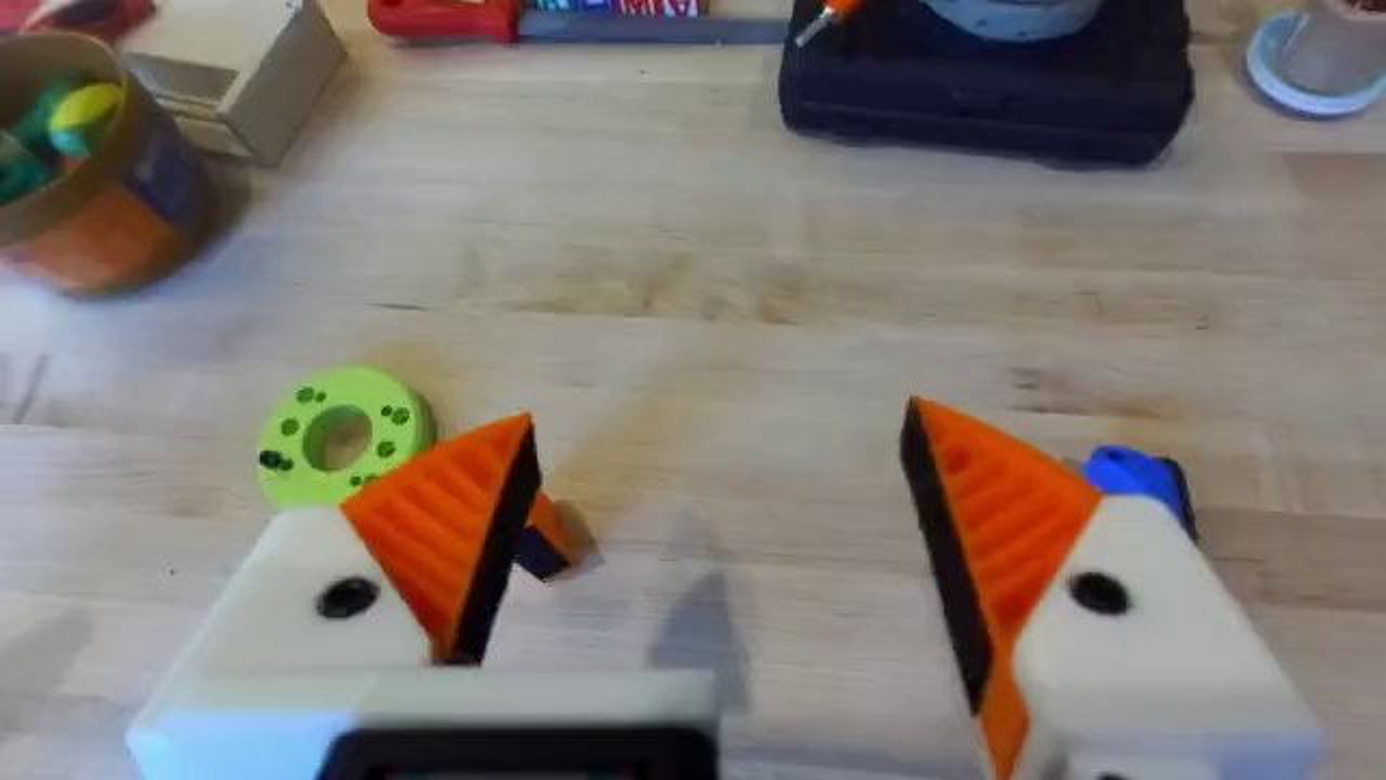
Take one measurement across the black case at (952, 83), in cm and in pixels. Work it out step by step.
Real size ≈ 22.6 cm
Endpoints: (780, 83), (1192, 83)
Size in pixels = 1192 − 780 = 412 px
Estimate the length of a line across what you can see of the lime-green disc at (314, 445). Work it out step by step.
Real size ≈ 8.8 cm
Endpoints: (260, 480), (407, 388)
Size in pixels = √((407 − 260)² + (480 − 388)²) = 173 px
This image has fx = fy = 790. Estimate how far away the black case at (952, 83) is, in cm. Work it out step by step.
Depth = focal length × real size ÷ size in pixels = 790 × 22.6 ÷ 412 = 43.3 cm
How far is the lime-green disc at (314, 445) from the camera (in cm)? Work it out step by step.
Depth = focal length × real size ÷ size in pixels = 790 × 8.8 ÷ 173 = 40.2 cm
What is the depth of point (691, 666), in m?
0.38
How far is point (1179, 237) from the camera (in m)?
0.46
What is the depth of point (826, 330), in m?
0.45
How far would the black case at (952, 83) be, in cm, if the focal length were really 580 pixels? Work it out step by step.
Depth = focal length × real size ÷ size in pixels = 580 × 22.6 ÷ 412 = 31.8 cm
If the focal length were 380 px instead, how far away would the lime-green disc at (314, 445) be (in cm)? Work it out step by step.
Depth = focal length × real size ÷ size in pixels = 380 × 8.8 ÷ 173 = 19.3 cm
